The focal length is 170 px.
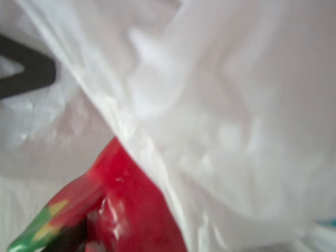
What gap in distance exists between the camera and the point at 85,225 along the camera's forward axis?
0.292 feet

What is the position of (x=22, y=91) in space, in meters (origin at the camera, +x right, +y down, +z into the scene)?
(-0.081, -0.018, 0.098)

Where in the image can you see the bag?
(222,92)

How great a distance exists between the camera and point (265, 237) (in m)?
0.081

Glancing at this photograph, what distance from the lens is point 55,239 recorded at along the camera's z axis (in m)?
0.070

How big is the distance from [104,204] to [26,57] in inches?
3.22

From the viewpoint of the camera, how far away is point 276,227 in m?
0.087

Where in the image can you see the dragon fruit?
(132,198)

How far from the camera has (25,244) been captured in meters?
0.064

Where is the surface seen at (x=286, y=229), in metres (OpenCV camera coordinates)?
(0.071, 0.058, 0.102)

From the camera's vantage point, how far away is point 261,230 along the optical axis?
85 mm

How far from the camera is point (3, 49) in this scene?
0.286 feet

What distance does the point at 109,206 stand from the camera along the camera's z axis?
8.1 cm
